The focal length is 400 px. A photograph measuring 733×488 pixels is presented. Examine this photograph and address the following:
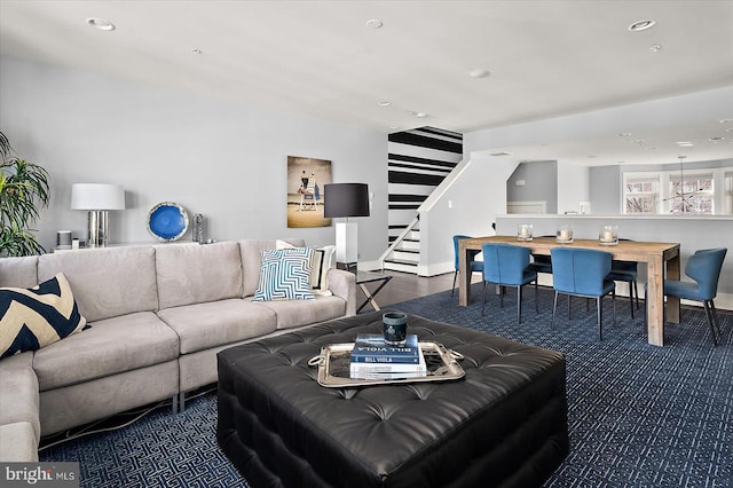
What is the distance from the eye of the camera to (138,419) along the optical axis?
2178mm

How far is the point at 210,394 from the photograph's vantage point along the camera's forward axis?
97.7 inches

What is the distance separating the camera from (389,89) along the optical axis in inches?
187

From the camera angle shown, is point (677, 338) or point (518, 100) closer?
point (677, 338)

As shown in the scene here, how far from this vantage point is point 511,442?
4.67 ft

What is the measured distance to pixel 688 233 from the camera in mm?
4652

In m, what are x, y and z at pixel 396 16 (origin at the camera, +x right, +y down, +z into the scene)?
(0.22, -1.68, 2.98)

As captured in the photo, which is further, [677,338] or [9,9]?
[677,338]

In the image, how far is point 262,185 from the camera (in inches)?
222

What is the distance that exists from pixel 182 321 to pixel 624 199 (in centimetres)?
1088

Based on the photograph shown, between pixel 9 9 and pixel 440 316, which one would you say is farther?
pixel 440 316

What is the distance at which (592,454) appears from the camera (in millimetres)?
1815

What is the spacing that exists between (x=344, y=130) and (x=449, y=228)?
258 cm

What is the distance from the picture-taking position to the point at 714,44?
3.46 metres

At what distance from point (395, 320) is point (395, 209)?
6360 millimetres

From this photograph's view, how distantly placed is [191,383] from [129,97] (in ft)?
11.9

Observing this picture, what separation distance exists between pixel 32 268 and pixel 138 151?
251cm

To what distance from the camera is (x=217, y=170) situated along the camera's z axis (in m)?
5.16

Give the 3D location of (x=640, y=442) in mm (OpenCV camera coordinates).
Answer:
(1294, 938, 1899)

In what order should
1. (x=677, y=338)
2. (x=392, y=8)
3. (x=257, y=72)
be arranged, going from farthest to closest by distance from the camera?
(x=257, y=72)
(x=677, y=338)
(x=392, y=8)

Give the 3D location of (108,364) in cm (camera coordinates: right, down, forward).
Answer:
(-128, 60, 199)

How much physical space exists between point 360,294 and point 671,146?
6002 mm

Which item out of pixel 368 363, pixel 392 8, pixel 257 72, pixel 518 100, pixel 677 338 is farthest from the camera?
pixel 518 100
